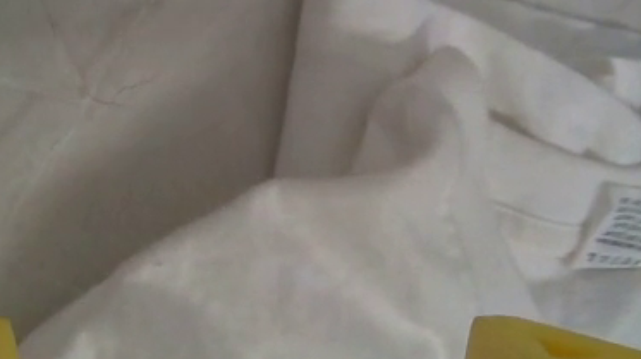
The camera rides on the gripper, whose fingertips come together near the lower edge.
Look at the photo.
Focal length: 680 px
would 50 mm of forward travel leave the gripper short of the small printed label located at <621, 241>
Yes
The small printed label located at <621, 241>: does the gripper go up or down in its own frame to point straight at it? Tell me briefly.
Move the gripper down.
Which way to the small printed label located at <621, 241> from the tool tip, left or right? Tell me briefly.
For the small printed label located at <621, 241>, it's right.
